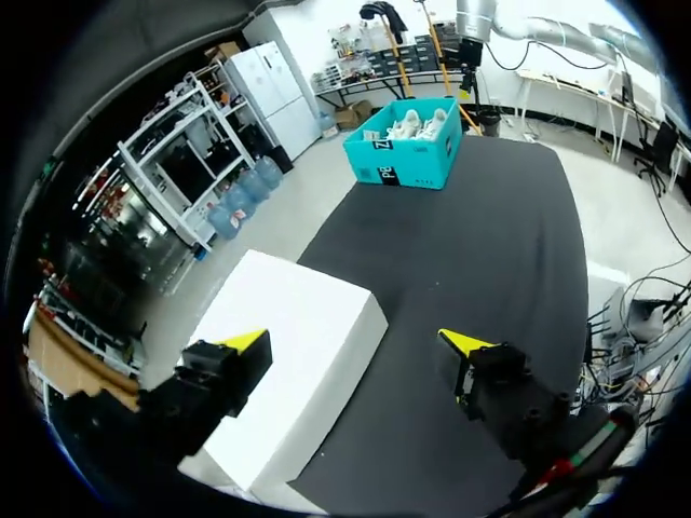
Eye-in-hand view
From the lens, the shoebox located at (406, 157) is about 55.9 cm away.
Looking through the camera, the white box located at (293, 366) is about 26.8 cm away.
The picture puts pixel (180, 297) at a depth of 205.3 cm.
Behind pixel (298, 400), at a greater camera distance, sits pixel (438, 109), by 43.2 cm.
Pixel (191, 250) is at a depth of 245.5 cm.
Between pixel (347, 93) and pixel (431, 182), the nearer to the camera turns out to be pixel (431, 182).
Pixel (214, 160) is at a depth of 221.8 cm.
